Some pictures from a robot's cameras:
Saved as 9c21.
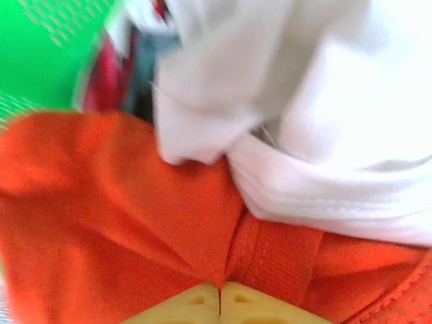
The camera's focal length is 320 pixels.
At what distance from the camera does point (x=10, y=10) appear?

0.209 m.

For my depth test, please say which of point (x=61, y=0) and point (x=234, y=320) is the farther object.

Point (x=61, y=0).

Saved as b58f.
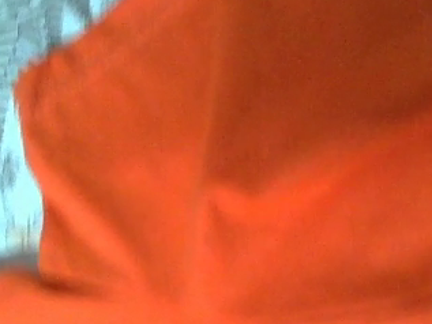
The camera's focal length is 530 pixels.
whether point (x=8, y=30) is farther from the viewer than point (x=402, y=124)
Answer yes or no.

Yes.

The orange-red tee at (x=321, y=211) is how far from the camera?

0.172 m.

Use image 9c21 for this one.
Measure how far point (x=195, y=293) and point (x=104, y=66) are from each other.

0.170 m.

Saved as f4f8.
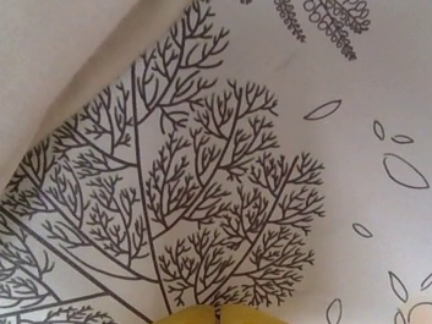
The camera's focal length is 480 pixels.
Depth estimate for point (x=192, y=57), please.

0.086 m.

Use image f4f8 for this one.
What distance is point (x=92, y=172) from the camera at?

0.088 m.

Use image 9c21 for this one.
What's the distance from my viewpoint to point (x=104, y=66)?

0.207 m.

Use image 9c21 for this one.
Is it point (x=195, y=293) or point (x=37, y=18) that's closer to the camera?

Point (x=195, y=293).

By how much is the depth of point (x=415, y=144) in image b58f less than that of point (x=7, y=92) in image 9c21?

0.048 m.

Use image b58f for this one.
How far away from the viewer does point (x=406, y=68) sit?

0.164 m.

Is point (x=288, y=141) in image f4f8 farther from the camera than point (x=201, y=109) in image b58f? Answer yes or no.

No.

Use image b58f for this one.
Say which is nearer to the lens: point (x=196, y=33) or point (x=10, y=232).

Point (x=196, y=33).

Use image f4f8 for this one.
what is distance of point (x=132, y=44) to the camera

0.077 m.

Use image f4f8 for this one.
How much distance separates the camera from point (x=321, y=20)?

0.087 m.

